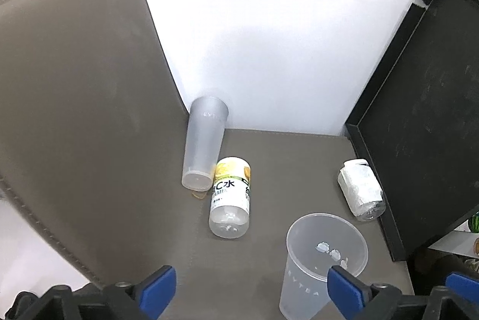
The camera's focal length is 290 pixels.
### Between the black tray near [447, 119] and the image centre, which has the larger pixel x-coordinate, the centre or the object?
The object

### Should someone behind the camera, looking the same way, grab the white-wrapped bottle near [361, 190] with their left or right hand if they want to reach across their body?
Left

### If the camera pans steadily, which direction, right or left, makes the white-wrapped bottle near [361, 190] drop out of view soonest?
Left

